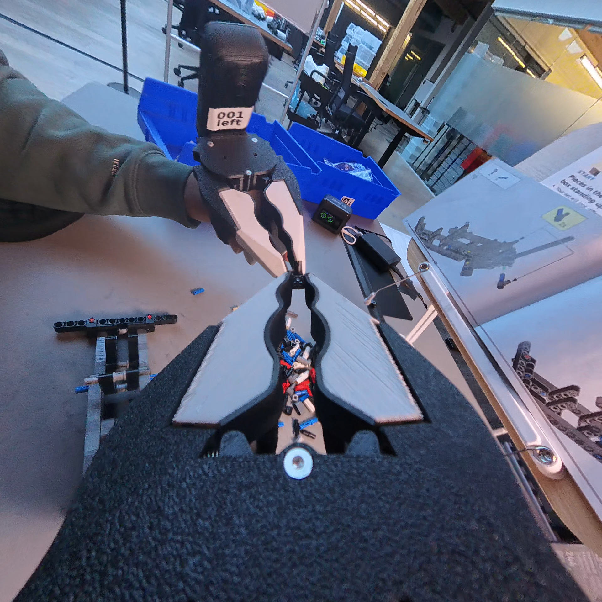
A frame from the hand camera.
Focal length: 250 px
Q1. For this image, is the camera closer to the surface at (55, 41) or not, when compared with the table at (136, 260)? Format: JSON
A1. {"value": false}

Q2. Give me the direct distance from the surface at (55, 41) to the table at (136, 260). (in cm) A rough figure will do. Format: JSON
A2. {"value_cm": 322}

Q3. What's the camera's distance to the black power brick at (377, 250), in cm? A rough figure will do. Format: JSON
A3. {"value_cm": 59}

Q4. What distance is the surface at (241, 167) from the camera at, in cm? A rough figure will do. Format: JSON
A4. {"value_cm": 23}

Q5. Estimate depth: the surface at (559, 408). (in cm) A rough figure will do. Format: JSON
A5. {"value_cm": 18}

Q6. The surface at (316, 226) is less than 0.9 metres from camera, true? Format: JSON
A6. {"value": true}

